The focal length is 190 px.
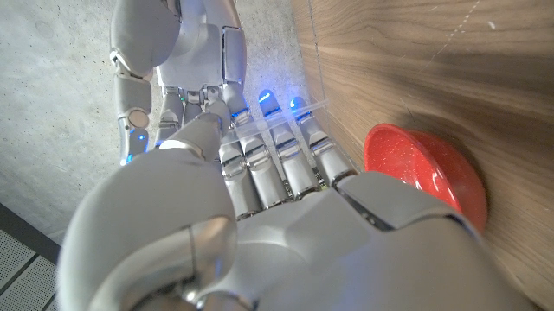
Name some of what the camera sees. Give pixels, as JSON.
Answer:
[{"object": "thin clear pipette", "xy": [299, 108]}]

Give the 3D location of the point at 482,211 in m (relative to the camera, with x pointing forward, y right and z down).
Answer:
(0.169, 0.182, 0.041)

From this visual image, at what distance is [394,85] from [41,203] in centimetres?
146.8

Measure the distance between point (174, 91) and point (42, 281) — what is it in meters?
1.447

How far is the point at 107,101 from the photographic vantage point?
75.9 cm

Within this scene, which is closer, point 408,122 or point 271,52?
point 408,122

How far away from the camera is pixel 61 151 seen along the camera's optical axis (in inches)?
32.65

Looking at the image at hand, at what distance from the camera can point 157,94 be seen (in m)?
0.769

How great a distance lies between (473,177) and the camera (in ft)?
0.560

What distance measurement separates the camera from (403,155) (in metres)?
0.263

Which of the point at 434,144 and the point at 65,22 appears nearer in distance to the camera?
the point at 434,144

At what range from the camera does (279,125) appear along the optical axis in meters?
0.142

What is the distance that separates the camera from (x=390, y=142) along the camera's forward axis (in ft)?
0.841

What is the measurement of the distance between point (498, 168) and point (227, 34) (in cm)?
26.3

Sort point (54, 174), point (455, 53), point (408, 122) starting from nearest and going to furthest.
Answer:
point (455, 53)
point (408, 122)
point (54, 174)

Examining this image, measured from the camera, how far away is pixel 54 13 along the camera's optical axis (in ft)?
2.044

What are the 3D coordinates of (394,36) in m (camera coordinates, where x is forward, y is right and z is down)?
(0.237, 0.149, -0.139)

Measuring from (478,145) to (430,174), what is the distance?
0.072 metres
